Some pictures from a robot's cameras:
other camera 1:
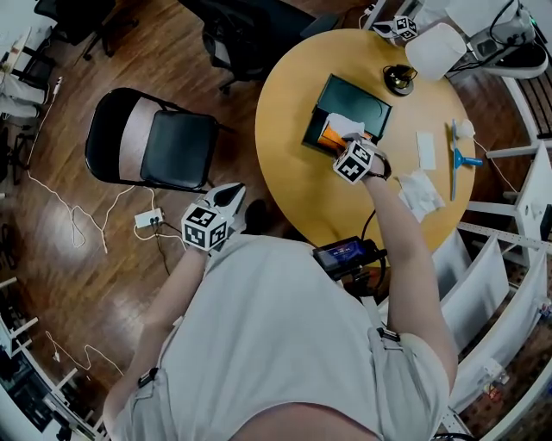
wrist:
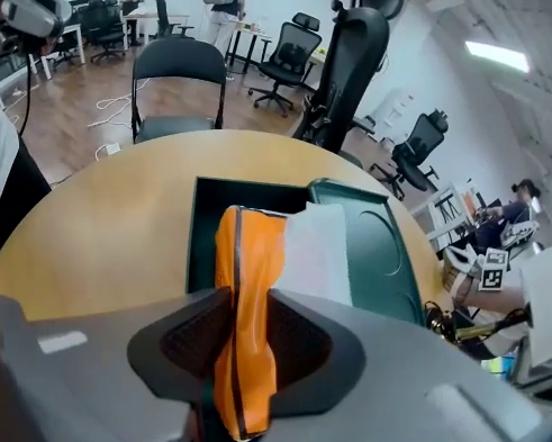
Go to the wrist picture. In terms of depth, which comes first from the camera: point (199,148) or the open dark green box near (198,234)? open dark green box near (198,234)
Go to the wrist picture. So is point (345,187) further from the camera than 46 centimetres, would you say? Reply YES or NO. NO
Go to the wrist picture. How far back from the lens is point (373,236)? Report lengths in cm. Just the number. 19.2
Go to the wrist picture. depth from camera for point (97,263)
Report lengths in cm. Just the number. 11.8
